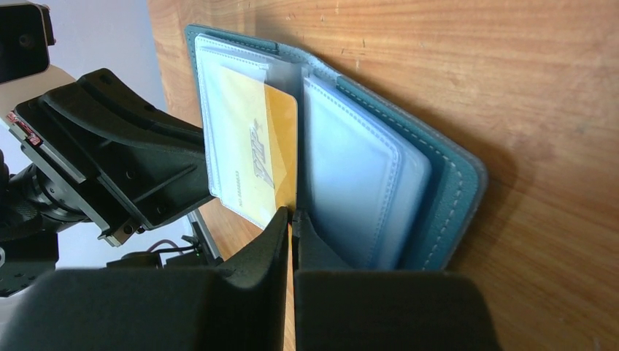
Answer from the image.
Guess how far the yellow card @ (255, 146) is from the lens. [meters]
0.145 m

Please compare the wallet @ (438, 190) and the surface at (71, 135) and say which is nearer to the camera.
the wallet @ (438, 190)

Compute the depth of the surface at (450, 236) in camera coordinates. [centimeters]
7.7 cm

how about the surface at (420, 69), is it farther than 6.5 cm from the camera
yep

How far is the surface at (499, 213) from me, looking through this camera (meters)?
0.070 m

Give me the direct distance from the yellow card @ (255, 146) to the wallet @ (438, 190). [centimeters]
8.9 cm

